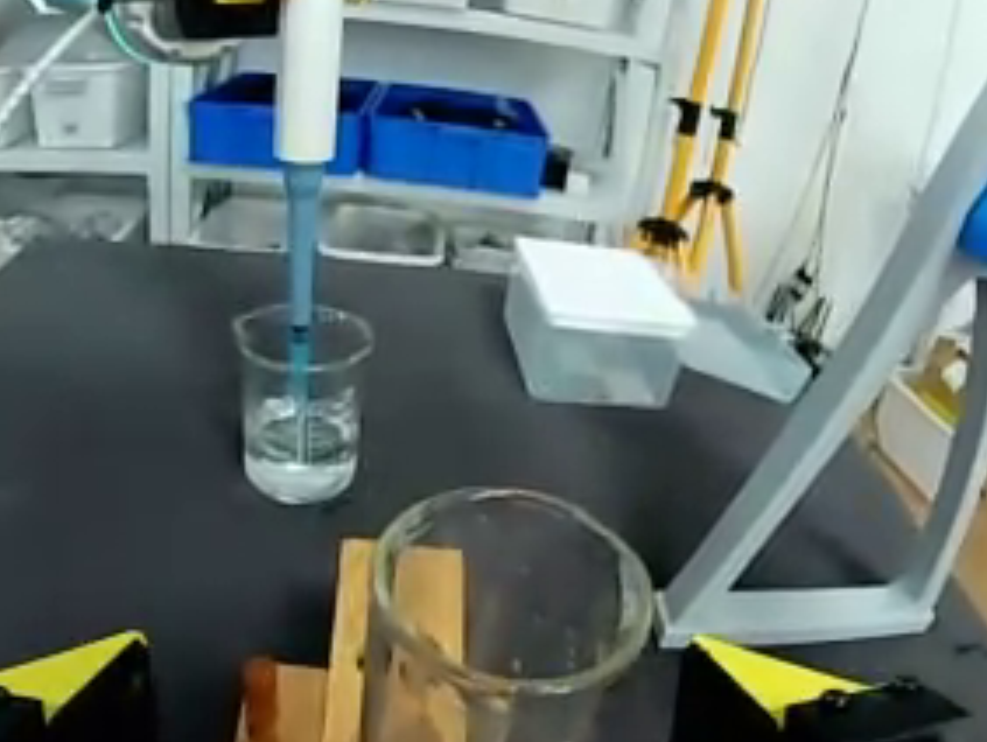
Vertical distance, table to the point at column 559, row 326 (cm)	5.4
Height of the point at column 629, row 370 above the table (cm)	2.6
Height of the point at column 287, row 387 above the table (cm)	7.0
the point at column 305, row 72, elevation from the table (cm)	20.5
